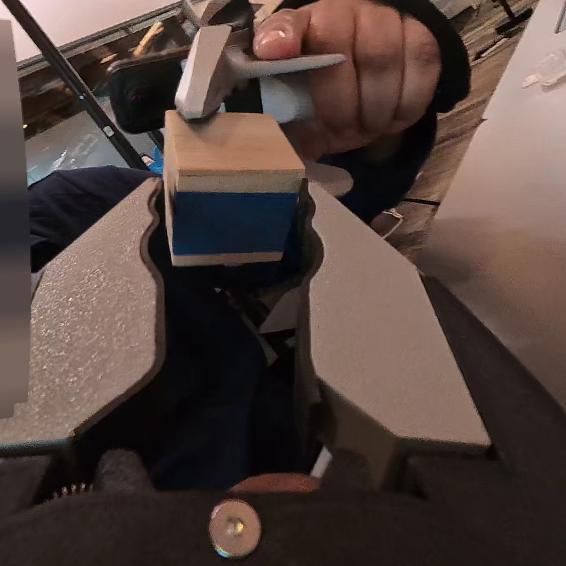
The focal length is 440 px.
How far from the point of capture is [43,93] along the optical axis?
12.219 ft

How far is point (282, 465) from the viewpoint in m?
0.388

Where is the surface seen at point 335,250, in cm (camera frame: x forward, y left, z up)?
(10.3, -1.1, 0.8)

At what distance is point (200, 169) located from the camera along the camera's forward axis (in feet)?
0.390

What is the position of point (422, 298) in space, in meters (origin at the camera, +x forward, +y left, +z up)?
(0.092, -0.027, -0.002)

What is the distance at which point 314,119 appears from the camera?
21.5 centimetres

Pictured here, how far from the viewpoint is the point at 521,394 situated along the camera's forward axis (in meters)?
0.077

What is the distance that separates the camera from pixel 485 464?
68 millimetres

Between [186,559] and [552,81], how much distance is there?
637 mm

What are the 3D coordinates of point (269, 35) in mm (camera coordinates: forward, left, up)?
(171, 6, 103)

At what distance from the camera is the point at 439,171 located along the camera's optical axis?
105.00 inches

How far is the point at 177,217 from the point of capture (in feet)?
0.413

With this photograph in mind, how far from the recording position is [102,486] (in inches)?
2.29
